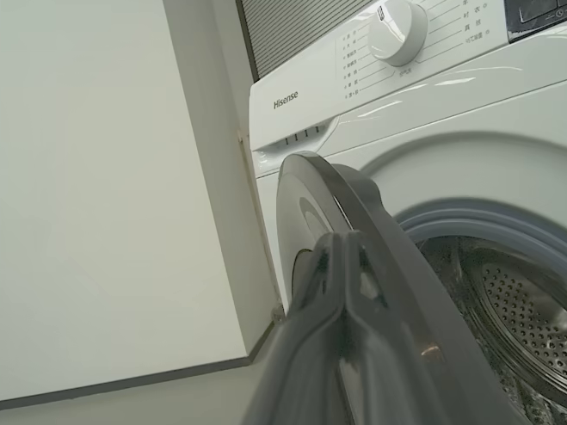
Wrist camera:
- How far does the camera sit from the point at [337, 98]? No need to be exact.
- Approx. 44 cm.
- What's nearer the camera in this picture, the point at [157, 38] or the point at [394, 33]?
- The point at [394, 33].
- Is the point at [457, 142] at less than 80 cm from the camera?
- Yes.
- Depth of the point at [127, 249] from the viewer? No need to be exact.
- Approx. 146 cm.
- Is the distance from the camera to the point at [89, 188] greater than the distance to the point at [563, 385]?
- Yes.
